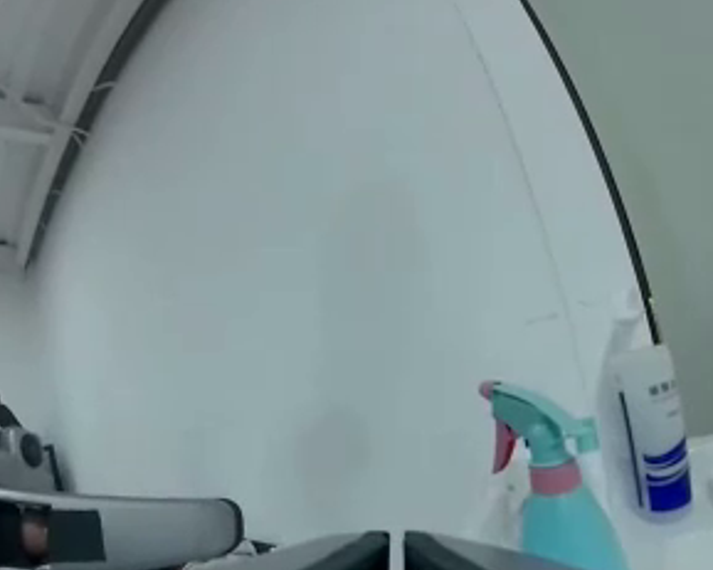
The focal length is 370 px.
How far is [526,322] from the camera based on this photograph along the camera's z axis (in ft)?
1.510

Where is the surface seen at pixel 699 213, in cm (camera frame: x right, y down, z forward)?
(53.3, -13.5, 45.7)

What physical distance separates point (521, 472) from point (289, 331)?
55.1cm

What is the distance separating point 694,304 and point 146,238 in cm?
150.4

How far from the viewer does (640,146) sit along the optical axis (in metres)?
0.520

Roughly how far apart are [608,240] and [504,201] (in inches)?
5.87

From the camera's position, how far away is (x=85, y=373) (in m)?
1.799

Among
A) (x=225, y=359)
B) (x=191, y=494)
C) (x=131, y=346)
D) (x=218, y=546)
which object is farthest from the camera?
(x=131, y=346)

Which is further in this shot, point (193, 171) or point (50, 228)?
point (50, 228)

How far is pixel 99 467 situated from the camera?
170.3 cm

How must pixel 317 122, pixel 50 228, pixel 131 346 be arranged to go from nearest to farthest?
pixel 317 122
pixel 131 346
pixel 50 228

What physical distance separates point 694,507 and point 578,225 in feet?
1.165

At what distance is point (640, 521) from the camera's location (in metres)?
0.274

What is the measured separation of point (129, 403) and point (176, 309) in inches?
23.81

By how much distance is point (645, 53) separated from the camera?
0.513m

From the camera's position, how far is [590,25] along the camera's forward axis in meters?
0.571

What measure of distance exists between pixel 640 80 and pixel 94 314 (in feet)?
7.091

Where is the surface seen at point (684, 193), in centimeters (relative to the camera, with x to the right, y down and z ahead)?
(51.6, -16.7, 47.3)

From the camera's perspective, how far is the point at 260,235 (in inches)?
32.78

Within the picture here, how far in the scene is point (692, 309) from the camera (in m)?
0.455

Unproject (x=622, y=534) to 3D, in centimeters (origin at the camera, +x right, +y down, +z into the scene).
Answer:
(27.4, 24.8, 27.2)

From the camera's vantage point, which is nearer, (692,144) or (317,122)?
(692,144)

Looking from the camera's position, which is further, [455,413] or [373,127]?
[373,127]
